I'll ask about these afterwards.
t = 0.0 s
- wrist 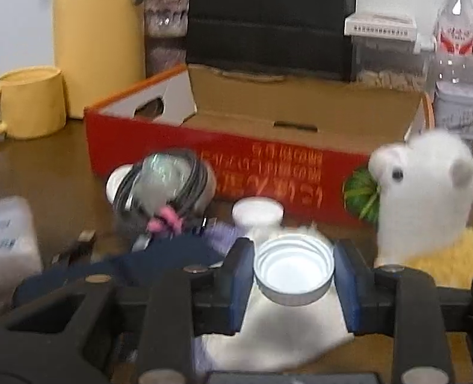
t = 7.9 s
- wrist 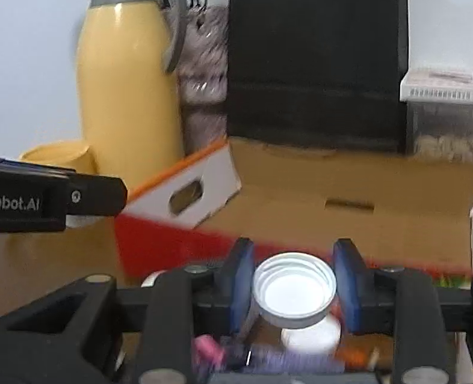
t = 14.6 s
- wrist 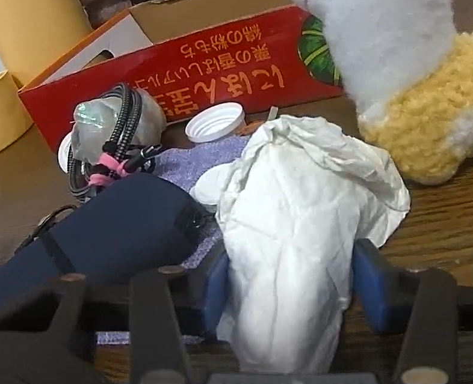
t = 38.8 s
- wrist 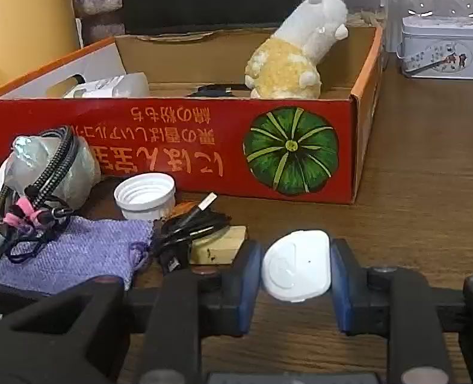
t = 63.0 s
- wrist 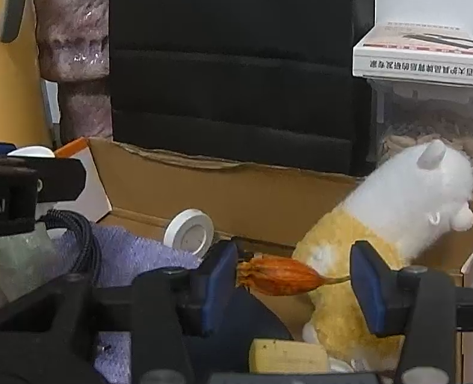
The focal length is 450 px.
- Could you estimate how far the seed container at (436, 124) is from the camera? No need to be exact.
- 0.33 m
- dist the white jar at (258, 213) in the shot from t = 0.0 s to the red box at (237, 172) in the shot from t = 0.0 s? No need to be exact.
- 0.04 m
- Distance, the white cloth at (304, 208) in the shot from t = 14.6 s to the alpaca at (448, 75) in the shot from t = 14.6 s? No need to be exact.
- 0.09 m
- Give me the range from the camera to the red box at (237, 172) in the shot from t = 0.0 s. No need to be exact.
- 0.39 m
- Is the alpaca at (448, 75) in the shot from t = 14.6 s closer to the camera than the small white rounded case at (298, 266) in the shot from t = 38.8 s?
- no
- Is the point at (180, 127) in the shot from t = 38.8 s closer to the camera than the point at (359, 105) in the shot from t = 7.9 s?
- yes
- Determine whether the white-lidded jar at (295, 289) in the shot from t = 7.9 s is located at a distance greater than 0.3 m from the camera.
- no
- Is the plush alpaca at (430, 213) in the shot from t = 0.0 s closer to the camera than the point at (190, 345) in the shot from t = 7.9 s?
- no
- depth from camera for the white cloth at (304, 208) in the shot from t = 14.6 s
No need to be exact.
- 0.13 m
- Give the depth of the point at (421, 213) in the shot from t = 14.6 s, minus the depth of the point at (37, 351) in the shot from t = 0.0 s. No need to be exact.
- 0.12 m
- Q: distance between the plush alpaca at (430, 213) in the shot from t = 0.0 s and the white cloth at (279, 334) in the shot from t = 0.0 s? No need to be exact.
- 0.11 m
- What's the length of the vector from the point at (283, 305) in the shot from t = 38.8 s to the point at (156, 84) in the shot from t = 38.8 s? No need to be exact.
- 0.41 m
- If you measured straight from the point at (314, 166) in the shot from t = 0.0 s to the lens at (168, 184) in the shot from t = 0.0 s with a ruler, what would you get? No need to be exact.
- 0.12 m
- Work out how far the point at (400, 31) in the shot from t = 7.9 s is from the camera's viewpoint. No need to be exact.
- 0.50 m
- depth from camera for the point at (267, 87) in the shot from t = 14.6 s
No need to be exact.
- 0.30 m
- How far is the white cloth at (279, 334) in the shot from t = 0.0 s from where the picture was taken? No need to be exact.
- 0.24 m
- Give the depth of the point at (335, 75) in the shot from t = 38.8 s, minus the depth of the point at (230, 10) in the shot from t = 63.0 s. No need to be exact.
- 0.09 m
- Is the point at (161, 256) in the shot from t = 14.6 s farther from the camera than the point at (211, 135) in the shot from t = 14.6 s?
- no
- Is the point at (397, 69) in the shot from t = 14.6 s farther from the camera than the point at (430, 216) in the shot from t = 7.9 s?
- no
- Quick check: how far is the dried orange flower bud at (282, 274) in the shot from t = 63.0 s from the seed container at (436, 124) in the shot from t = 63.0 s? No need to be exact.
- 0.25 m
